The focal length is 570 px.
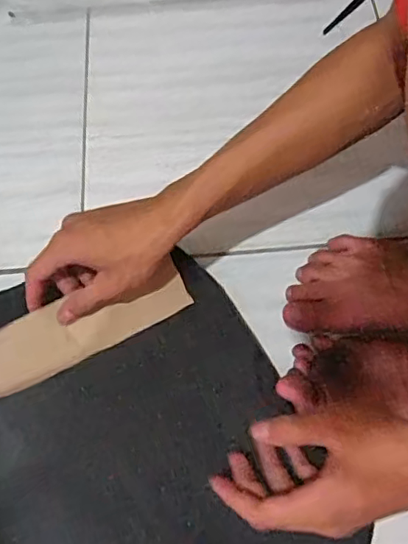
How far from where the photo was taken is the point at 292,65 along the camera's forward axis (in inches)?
27.53

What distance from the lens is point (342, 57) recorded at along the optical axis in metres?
0.453

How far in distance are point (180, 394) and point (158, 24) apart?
485 mm

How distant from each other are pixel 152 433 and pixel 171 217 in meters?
0.184

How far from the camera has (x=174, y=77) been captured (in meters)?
0.703

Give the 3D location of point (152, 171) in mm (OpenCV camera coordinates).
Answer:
(-58, -116, 642)

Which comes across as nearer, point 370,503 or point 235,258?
point 370,503

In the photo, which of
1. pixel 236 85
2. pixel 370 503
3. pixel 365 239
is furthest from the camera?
pixel 236 85

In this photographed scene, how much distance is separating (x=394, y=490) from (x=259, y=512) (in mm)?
91

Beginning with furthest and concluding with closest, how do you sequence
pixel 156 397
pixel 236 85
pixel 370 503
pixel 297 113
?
pixel 236 85 > pixel 156 397 > pixel 297 113 > pixel 370 503

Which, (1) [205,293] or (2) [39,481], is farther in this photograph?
(1) [205,293]

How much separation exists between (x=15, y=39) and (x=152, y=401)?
51.1cm

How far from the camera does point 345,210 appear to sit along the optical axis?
0.618m

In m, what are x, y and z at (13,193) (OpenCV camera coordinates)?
(-0.215, -0.089, 0.645)

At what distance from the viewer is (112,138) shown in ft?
2.171

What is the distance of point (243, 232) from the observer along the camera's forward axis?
614mm

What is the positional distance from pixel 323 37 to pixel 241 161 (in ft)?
1.169

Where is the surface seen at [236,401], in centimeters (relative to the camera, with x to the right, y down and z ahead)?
(2.8, 11.0, 50.3)

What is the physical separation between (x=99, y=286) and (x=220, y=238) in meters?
0.172

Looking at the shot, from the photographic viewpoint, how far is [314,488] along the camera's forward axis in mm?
395

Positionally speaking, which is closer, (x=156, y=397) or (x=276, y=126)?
(x=276, y=126)

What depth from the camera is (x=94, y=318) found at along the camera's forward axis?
0.523 m

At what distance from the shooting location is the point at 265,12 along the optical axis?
28.64 inches
